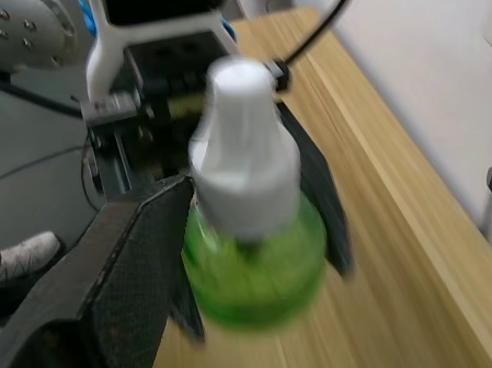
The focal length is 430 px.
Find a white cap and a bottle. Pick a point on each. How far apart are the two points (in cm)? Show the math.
White cap: pixel (244, 157), depth ~ 9.8 cm
Bottle: pixel (254, 248), depth ~ 11.4 cm
Offset across the image ~ 2.5 cm
Depth offset = 11.4 - 9.8 = 1.6 cm
Straight-line distance = sqrt(offset across the image**2 + depth offset**2) = sqrt(2.5**2 + 1.6**2) = 3.0 cm
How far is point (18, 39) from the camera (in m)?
0.232
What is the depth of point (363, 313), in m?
0.333
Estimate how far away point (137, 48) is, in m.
0.153
